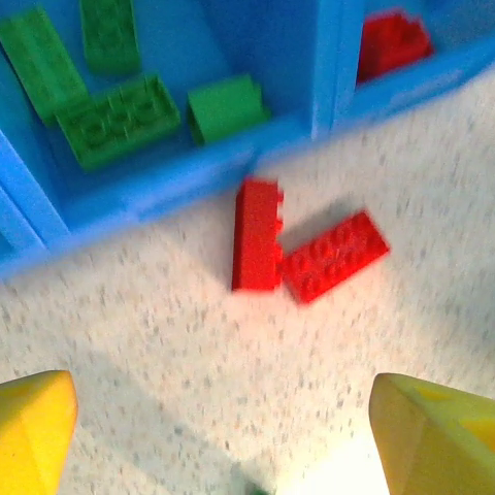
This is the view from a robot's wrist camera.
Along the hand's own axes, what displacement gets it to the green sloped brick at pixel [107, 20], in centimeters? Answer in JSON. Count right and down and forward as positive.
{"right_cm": -7.0, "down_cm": -8.5, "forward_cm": 20.4}
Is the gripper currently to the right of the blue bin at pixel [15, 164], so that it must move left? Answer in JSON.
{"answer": true}
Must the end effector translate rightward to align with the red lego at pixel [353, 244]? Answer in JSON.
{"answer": true}
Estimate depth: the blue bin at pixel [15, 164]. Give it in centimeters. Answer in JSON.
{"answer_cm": 15.1}
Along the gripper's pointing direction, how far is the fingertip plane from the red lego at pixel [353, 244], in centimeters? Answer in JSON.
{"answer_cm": 14.5}
